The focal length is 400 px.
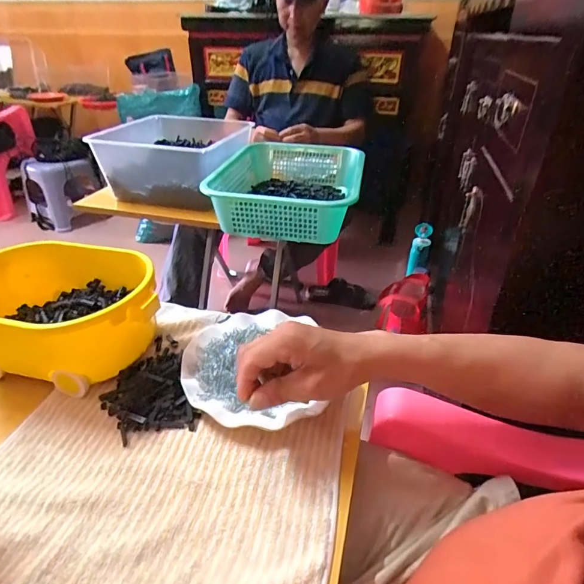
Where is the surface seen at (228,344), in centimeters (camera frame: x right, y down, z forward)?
(-7.8, 6.4, 49.7)

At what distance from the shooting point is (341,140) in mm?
1401

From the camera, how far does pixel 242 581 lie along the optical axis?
0.30 meters

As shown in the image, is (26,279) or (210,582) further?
(26,279)

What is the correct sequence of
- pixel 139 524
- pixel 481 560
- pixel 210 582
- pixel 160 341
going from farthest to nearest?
pixel 160 341 > pixel 139 524 > pixel 210 582 > pixel 481 560

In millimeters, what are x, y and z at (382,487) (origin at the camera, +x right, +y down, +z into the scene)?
(91, 195, 400)

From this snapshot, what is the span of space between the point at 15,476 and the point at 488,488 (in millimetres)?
444

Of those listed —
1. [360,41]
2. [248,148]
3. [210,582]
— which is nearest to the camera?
[210,582]

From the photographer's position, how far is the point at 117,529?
0.33m

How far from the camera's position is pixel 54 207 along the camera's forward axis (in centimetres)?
193.4

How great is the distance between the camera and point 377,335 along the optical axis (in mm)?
380

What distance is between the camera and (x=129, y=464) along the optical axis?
1.263 ft

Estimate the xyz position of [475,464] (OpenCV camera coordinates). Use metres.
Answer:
(0.194, 0.182, 0.422)

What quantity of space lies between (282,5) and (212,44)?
0.39 m

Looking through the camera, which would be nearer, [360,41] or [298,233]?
[298,233]

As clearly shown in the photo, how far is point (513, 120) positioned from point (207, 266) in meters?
0.96

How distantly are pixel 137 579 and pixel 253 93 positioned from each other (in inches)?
57.59

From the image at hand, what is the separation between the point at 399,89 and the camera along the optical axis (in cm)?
164.3

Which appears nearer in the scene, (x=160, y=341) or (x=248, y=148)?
(x=160, y=341)

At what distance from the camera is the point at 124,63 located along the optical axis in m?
2.13

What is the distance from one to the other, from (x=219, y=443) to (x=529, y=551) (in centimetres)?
27.2

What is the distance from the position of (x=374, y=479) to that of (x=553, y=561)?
19.8cm

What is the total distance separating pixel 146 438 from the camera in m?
0.41
